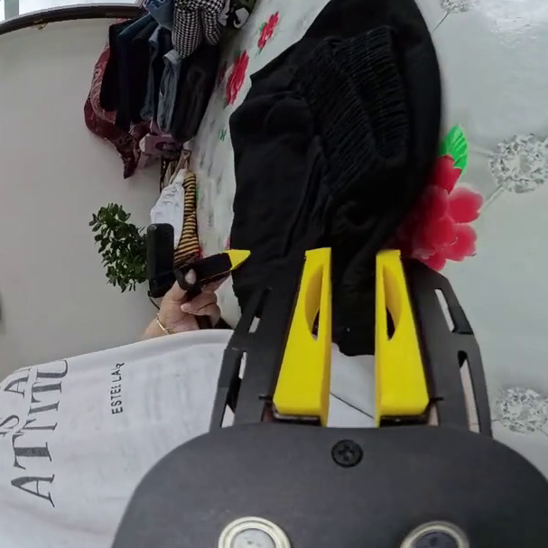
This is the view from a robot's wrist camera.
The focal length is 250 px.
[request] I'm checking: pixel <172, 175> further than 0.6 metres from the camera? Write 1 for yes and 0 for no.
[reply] 1
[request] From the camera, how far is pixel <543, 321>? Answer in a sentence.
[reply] The distance between the lens and pixel <543, 321> is 0.069 metres.
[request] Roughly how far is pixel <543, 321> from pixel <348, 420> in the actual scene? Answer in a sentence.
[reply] A string stretched from pixel <543, 321> to pixel <348, 420> would measure 0.166 metres.
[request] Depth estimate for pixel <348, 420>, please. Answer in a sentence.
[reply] The picture puts pixel <348, 420> at a depth of 0.187 metres.
